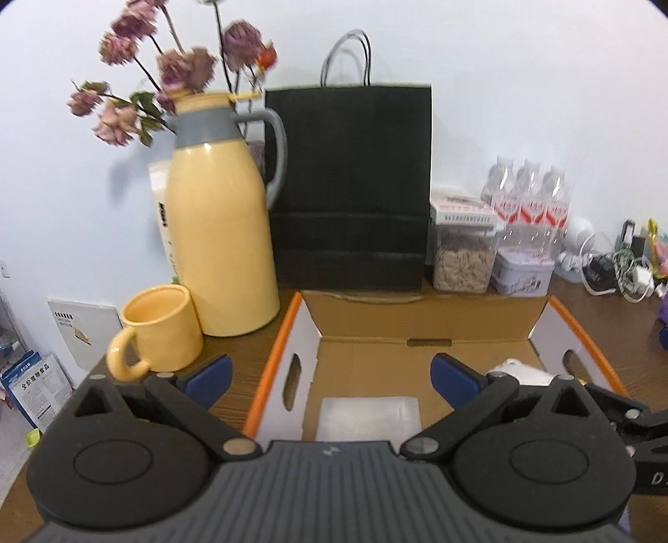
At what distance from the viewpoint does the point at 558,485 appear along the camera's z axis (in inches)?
1.48

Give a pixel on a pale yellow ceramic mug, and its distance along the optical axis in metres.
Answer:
(160,329), 0.314 metres

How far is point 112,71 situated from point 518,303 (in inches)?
35.92

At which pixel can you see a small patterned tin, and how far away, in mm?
(521, 274), 459 mm

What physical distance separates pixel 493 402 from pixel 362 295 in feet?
0.961

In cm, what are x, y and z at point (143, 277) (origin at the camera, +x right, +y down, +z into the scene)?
(-48.9, -0.5, 70.1)

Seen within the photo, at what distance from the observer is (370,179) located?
17.60 inches

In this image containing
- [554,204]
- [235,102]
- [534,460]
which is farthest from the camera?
[554,204]

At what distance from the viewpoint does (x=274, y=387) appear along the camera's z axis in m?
0.243

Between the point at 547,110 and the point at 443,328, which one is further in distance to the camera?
the point at 547,110

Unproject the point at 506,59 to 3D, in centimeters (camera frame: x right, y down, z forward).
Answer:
(32.7, -41.3, 40.8)

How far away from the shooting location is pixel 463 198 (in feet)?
1.560

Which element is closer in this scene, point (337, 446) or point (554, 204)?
point (337, 446)

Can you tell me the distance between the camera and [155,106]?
1.292 ft

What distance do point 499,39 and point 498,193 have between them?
0.313 metres

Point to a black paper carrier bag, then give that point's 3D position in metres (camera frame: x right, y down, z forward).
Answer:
(348, 183), at (0.025, -0.144, 0.457)

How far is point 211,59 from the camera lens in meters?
0.320

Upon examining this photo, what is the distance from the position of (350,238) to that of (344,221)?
0.030 meters

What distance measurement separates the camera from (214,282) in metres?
0.369

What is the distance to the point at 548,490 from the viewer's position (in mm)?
37

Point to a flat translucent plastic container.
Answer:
[368,417]
